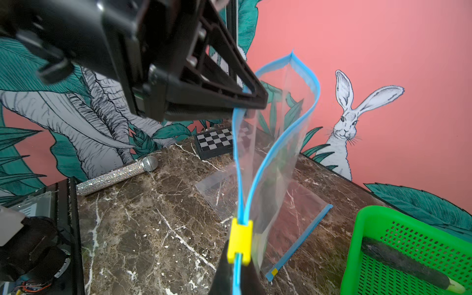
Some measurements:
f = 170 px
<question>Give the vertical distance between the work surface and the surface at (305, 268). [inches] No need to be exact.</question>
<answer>0 inches</answer>
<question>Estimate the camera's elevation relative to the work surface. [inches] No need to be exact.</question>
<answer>16 inches</answer>
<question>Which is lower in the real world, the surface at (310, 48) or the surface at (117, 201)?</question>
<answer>The surface at (117, 201)</answer>
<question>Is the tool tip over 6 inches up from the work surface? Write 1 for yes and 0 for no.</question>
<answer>1</answer>
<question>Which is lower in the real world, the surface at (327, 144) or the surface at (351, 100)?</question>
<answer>The surface at (327, 144)</answer>
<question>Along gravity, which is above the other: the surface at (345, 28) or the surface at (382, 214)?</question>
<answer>The surface at (345, 28)</answer>
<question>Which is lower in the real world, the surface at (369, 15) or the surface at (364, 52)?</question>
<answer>The surface at (364, 52)</answer>
